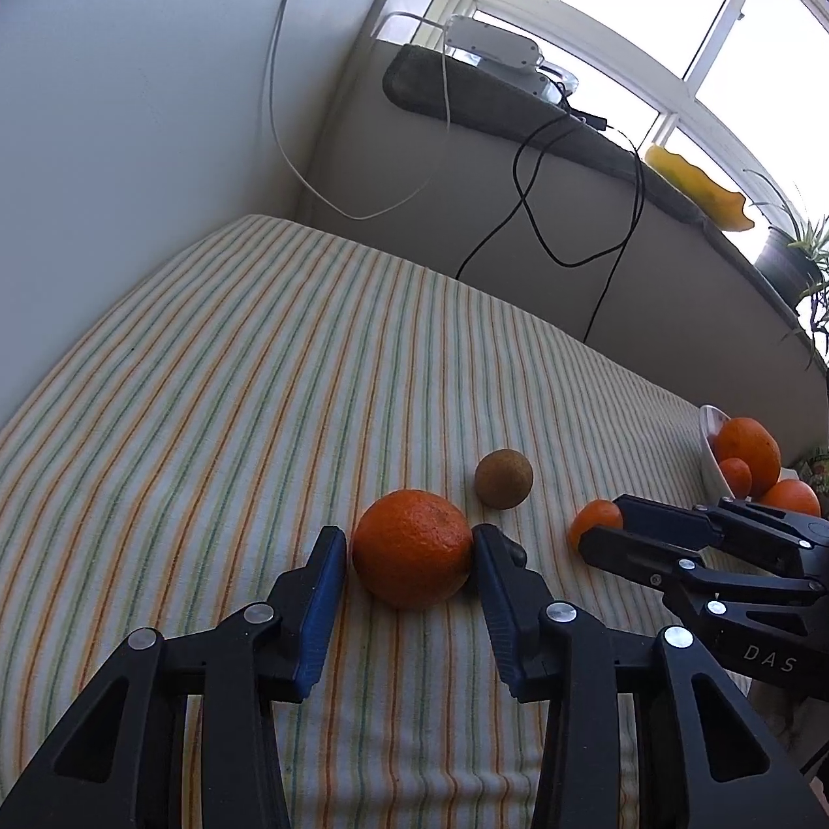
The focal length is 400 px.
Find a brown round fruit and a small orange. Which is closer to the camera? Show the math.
Brown round fruit: at (502, 472), depth ~ 15.9 cm
Small orange: at (412, 540), depth ~ 10.9 cm
Compare the depths: 10.9 < 15.9
Closer to the camera: small orange
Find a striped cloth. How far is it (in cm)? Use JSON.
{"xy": [288, 375], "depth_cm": 17.1}
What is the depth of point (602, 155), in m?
0.34
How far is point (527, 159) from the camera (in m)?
0.35
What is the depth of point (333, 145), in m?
0.37
